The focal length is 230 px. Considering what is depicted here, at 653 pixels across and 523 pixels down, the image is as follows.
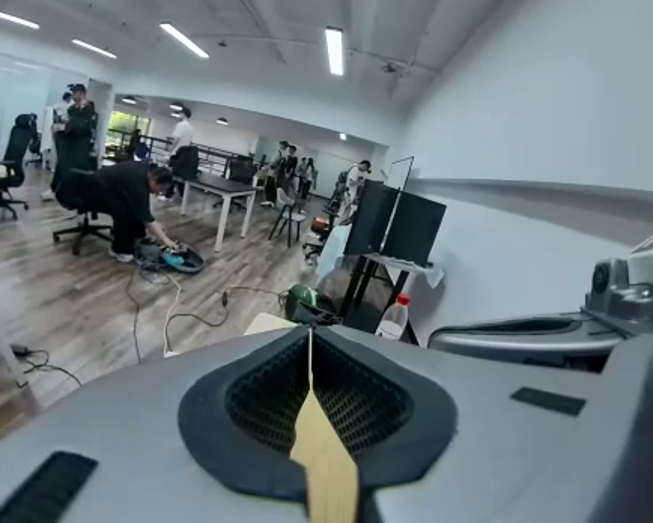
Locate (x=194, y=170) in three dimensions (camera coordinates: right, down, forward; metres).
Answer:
(-1.526, -1.010, 2.226)

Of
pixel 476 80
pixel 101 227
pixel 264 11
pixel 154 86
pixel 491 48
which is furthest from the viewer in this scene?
pixel 154 86

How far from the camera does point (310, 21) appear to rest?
217.6 centimetres

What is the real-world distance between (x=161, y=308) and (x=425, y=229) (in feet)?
6.388

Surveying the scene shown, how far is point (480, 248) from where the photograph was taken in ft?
4.719

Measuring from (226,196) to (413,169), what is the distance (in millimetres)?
2449

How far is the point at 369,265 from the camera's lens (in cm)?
232.3

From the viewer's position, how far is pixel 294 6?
187.9cm

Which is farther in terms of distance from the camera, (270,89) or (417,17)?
(270,89)

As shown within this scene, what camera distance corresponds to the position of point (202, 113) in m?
4.227

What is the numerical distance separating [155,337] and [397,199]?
1.811 metres

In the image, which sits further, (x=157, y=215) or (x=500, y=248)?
(x=157, y=215)

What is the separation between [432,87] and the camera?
2510 millimetres

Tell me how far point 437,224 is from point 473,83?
1.400 m

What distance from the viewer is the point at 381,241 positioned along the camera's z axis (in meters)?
1.598

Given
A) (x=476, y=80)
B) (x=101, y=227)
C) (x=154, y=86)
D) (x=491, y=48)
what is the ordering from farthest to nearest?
(x=154, y=86)
(x=101, y=227)
(x=476, y=80)
(x=491, y=48)

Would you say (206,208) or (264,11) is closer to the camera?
(264,11)

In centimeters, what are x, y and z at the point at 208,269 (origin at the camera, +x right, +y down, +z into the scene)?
(-114.7, 11.2, 208.0)

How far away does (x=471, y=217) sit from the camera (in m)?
1.608

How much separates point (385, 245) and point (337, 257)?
14.62 inches

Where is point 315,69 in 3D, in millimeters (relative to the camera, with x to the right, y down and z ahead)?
(-168, -3882, 3610)

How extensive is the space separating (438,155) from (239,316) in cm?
242.5

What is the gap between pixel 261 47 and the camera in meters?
3.091
